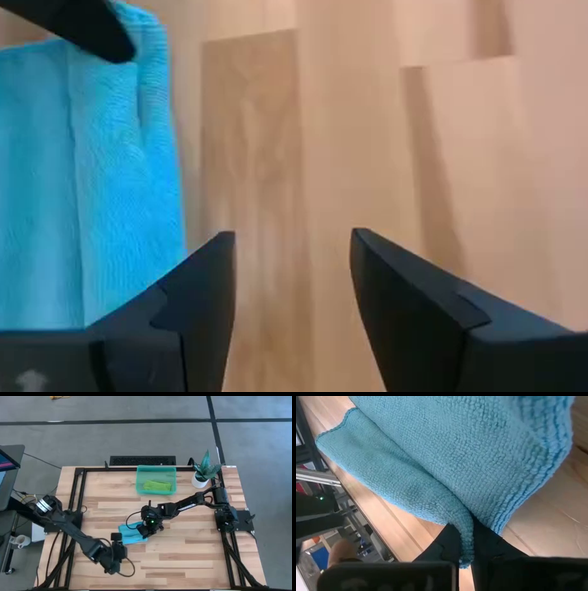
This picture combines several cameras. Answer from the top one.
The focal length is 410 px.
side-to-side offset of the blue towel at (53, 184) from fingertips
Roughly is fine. 10 cm left.
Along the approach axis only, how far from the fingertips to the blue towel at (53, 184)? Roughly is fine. 8 cm.
